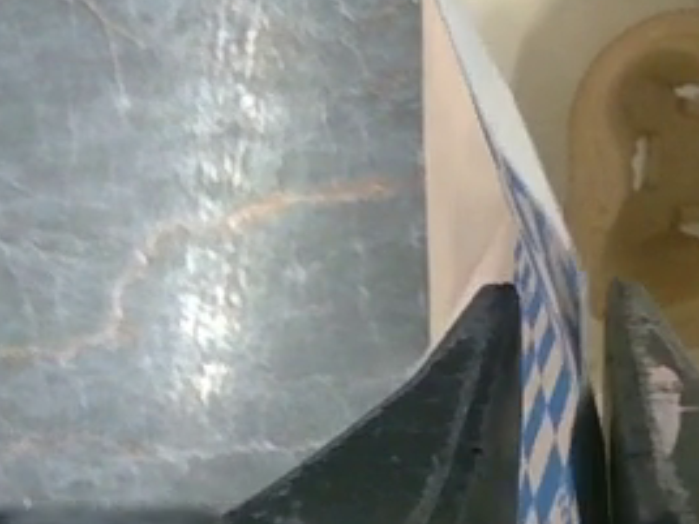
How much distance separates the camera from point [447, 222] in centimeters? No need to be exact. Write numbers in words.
thirty-eight centimetres
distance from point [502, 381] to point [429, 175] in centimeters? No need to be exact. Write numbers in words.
twenty-seven centimetres
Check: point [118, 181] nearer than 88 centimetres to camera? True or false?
true
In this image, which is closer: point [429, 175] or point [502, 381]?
point [502, 381]
